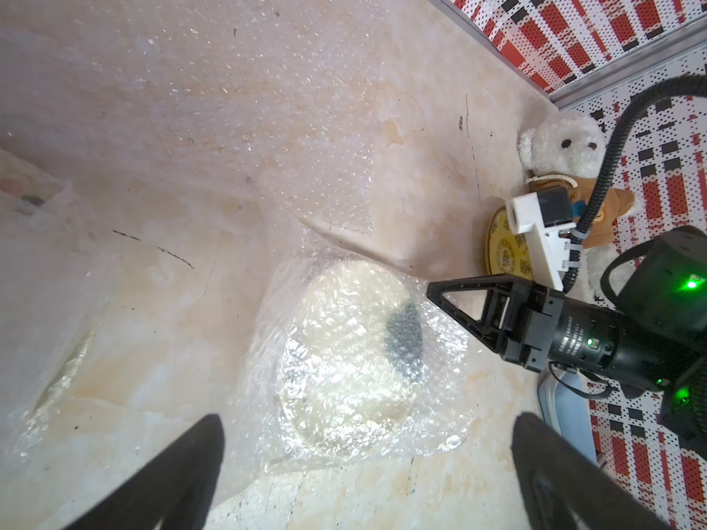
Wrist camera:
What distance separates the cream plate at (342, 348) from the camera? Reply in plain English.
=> Measured from the camera, the cream plate at (342, 348) is 26.6 centimetres away.
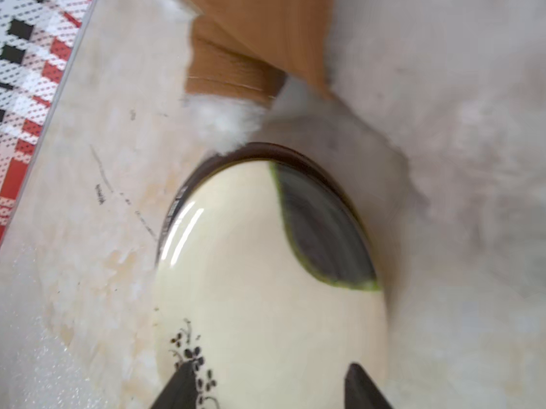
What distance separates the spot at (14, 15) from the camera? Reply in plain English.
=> Measured from the camera, the spot at (14, 15) is 34.9 centimetres away.
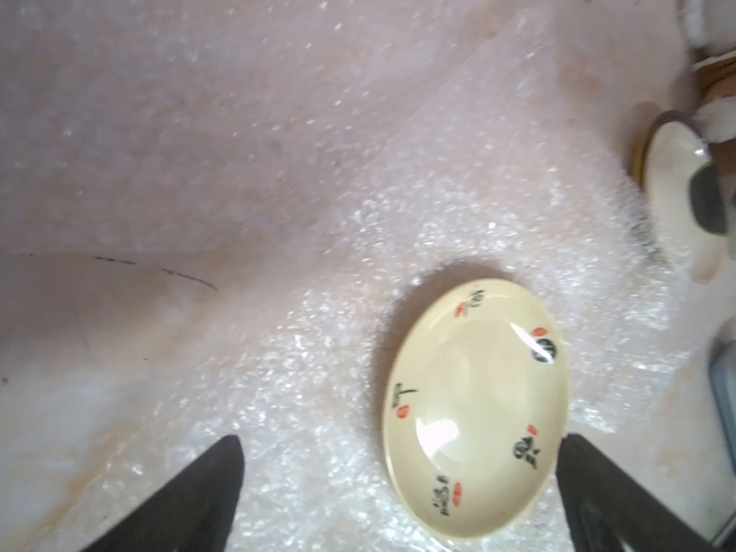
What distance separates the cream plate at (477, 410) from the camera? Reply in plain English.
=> Measured from the camera, the cream plate at (477, 410) is 21.8 centimetres away.
